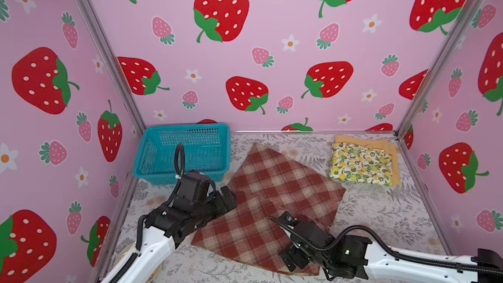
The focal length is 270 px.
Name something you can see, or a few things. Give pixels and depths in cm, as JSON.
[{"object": "lemon print skirt", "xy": [369, 166], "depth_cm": 107.9}, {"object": "yellow skirt", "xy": [382, 145], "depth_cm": 118.2}]
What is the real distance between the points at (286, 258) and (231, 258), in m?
0.232
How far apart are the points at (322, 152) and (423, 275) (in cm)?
73.6
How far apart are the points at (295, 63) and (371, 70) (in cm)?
30.3
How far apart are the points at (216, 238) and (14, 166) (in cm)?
55.8
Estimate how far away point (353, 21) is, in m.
0.900
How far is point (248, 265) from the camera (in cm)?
86.7
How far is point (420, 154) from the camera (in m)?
1.137
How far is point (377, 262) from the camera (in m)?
0.522
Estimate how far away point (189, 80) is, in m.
1.073
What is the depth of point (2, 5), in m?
0.578
